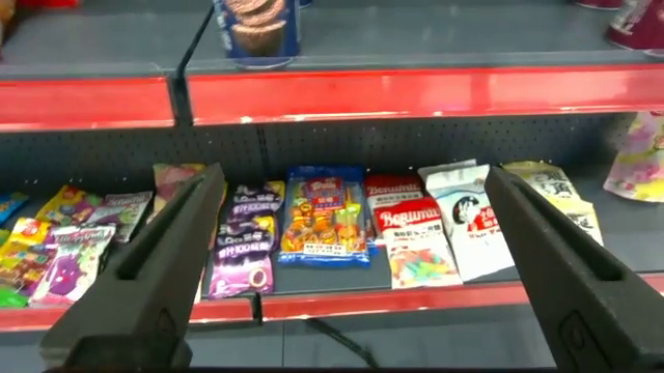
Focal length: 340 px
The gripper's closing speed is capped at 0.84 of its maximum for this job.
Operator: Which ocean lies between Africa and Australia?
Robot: The Indian Ocean lies between Africa and Australia.
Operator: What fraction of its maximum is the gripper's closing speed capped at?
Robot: 0.84 of its maximum
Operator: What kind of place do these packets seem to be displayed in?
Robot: They are laid out on grey shelving like the kind found in a shop.
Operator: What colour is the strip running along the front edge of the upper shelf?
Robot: Red
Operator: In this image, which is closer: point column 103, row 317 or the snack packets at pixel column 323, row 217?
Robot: Point column 103, row 317 is closest.
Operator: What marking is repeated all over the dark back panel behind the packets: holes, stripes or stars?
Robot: Holes
